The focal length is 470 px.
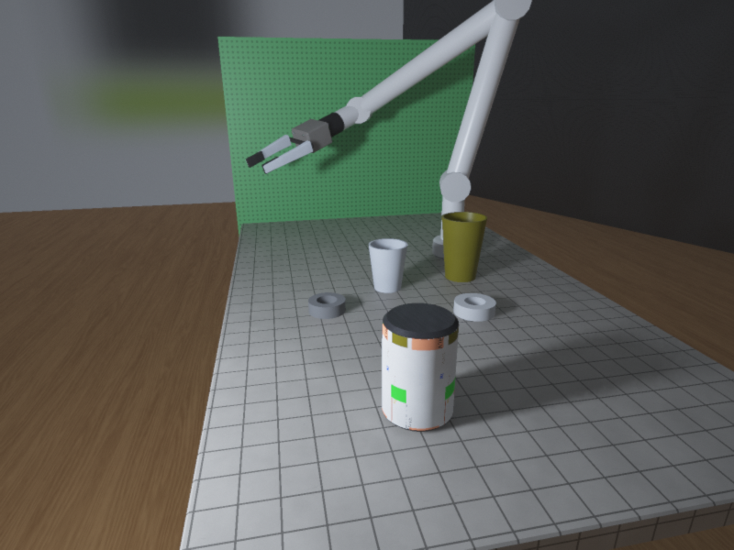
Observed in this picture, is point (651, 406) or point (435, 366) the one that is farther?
point (651, 406)

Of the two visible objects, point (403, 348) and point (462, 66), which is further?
point (462, 66)

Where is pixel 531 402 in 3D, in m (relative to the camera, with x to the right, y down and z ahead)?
(0.178, 0.138, 0.511)

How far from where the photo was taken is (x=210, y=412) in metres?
0.500

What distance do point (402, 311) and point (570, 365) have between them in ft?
0.827

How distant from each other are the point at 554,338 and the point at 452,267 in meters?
0.240

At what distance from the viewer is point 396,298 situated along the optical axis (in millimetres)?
778

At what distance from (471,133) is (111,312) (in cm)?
217.3

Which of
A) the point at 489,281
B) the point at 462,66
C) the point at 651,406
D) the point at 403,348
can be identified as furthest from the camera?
the point at 462,66

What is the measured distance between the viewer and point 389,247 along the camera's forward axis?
824 mm

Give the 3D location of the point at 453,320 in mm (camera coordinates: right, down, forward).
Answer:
(83, 43, 452)

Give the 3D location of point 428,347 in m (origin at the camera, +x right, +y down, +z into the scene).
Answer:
(0.056, 0.066, 0.430)

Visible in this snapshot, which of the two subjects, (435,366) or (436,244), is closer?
(435,366)

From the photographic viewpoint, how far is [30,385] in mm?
1788

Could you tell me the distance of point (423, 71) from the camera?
37.49 inches

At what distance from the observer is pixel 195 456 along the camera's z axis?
1425mm

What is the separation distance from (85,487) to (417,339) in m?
1.328

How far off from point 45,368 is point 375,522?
2.019 m

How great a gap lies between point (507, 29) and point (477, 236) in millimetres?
363

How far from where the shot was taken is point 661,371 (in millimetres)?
567

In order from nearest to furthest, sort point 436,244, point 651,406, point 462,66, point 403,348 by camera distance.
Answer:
point 403,348 → point 651,406 → point 436,244 → point 462,66

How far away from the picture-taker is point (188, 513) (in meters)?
0.377

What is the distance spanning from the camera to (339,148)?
1.232m
